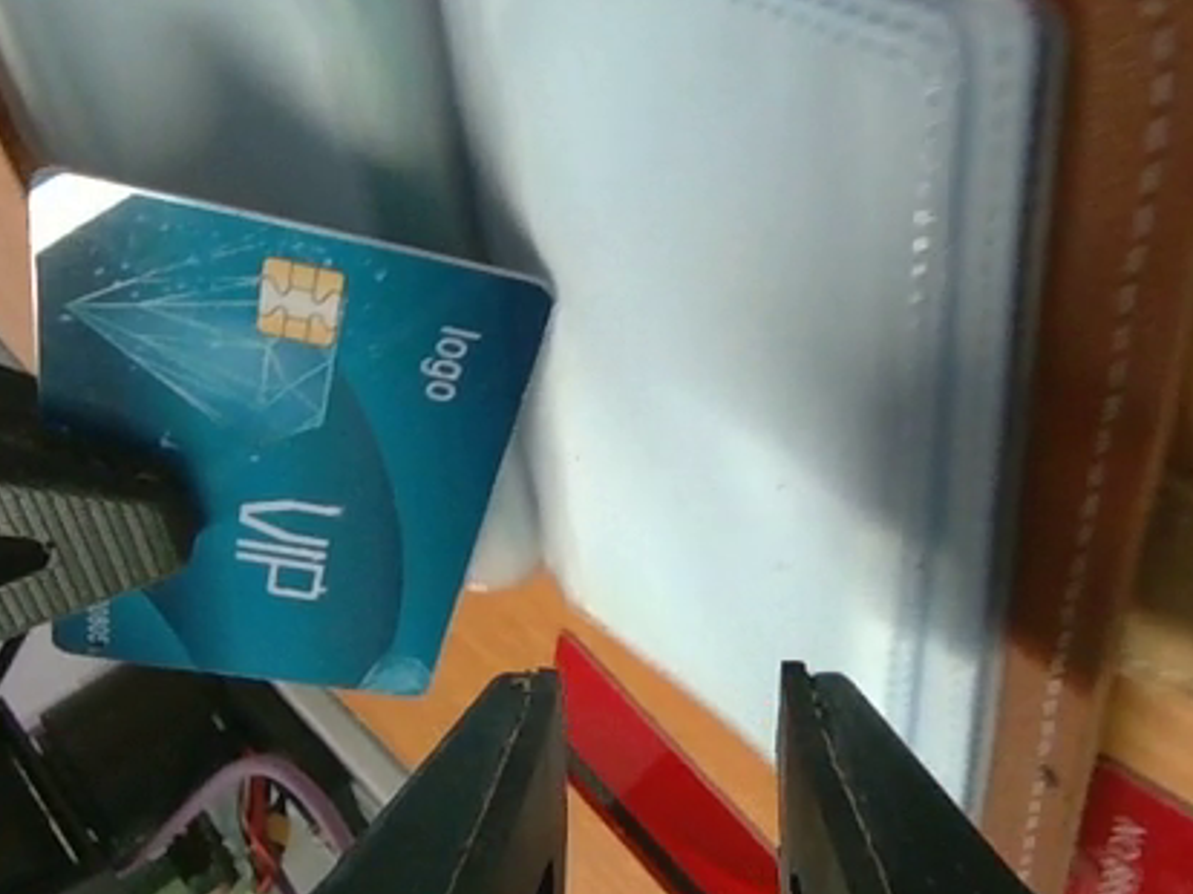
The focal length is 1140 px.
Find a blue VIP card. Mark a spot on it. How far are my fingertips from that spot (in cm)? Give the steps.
Where the fingertips would meet: at (670, 731), depth ≈ 9.5 cm
Blue VIP card: at (329, 382), depth ≈ 13.0 cm
Ahead = object depth - fingertip depth = 13.0 - 9.5 = 3.5 cm
Right of the fingertips ≈ -3.9 cm
Down from the fingertips ≈ -2.8 cm
Distance = sqrt(ahead^2 + right^2 + down^2) = sqrt(3.5^2 + (-3.9)^2 + (-2.8)^2) = 5.9 cm
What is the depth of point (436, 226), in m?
0.127
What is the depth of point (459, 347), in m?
0.127
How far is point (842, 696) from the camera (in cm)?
8.5
